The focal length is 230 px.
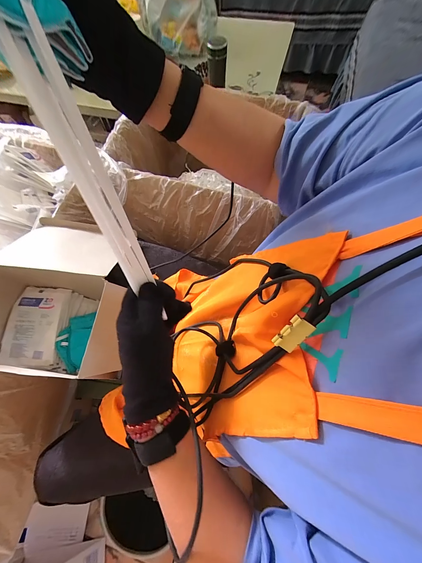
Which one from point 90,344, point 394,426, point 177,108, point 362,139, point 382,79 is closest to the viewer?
point 394,426

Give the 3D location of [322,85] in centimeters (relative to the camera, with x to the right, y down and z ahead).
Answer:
(74.1, -127.4, 172.4)

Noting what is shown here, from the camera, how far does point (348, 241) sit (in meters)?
0.202

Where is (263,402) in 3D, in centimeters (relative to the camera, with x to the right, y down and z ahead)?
(4.8, 11.6, 19.8)

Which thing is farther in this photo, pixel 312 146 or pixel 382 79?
pixel 382 79

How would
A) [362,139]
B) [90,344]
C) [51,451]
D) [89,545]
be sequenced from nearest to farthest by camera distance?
[362,139] → [90,344] → [51,451] → [89,545]

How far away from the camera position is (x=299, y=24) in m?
1.547

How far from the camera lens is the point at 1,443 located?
1.399 ft

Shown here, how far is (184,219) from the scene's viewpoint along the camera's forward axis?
0.688 m

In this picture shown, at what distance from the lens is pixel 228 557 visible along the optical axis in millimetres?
169

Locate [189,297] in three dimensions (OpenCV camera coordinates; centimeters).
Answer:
(-4.5, 4.0, 44.6)

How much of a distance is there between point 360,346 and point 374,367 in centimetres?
1.7

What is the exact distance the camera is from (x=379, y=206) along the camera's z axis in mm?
201

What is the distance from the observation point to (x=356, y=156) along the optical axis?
231mm

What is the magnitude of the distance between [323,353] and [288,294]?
6.2 cm

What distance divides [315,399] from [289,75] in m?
2.045

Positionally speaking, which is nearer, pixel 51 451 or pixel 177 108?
pixel 177 108

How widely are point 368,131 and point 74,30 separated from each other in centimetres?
26.1

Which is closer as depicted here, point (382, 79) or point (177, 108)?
point (177, 108)

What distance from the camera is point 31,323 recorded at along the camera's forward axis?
0.500 meters

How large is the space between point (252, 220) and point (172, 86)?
1.278ft

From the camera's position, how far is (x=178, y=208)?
67.3 cm

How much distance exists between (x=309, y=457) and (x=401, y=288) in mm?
136
